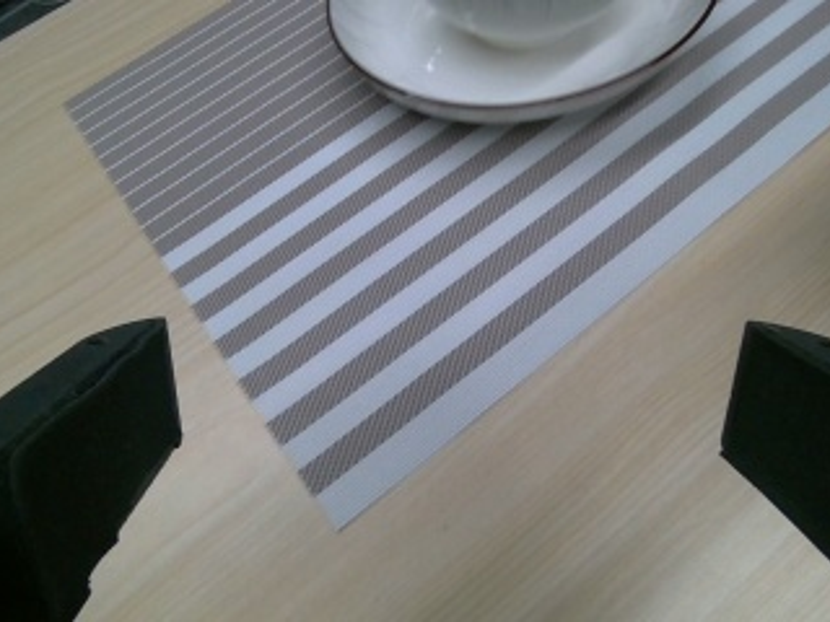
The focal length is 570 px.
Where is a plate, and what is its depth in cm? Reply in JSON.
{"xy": [465, 81], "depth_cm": 27.1}
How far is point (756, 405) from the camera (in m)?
0.083
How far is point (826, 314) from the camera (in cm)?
19.7
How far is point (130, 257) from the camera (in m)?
0.265
